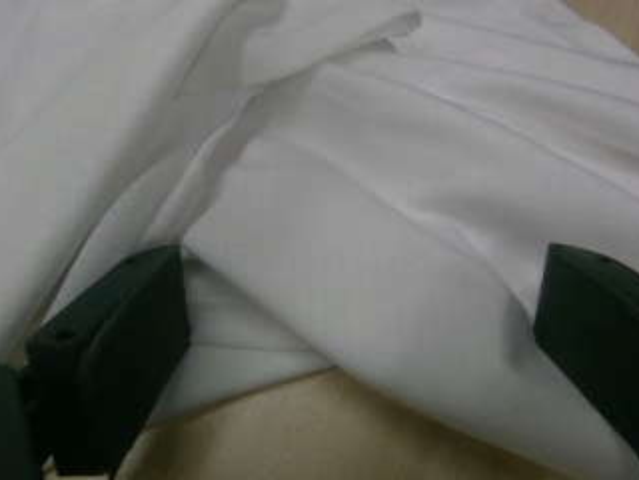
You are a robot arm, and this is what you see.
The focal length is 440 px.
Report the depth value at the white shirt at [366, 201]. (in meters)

0.099 meters.

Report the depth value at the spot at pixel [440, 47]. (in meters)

0.140 meters.

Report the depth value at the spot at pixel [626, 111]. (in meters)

0.109 meters.

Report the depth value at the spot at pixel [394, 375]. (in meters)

0.083 meters.

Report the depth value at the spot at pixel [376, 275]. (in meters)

0.090 meters.

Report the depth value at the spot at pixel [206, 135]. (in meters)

0.106 meters.

